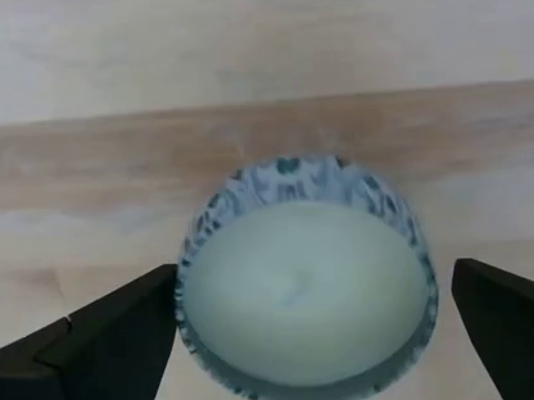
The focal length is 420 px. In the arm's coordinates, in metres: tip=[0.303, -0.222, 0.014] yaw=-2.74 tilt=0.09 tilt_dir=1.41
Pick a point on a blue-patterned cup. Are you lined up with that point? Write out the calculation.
Blue-patterned cup: at (342, 190)
Going straight down, the gripper lands at: (313, 275)
Gap right in the picture ≈ 0.005 m
Gap up in the picture ≈ 0.028 m
Picture right, in the arm's axes = (cos(yaw), sin(yaw)) = (cos(-2.74), sin(-2.74)) = (-0.920, -0.391)
Picture up, in the arm's axes = (-sin(yaw), cos(yaw)) = (0.391, -0.920)
Move = gap right * picture right + gap up * picture up = 0.005 * (-0.920, -0.391) + 0.028 * (0.391, -0.920) = (0.006, -0.028) m
Goal = tip + move = (0.303, -0.222) + (0.006, -0.028) = (0.309, -0.250) m
Length of the move = sqrt(0.006^2 + (-0.028)^2) = 0.029 m
Lined up (within 0.02 m)? 0.029 >= 0.02, so no
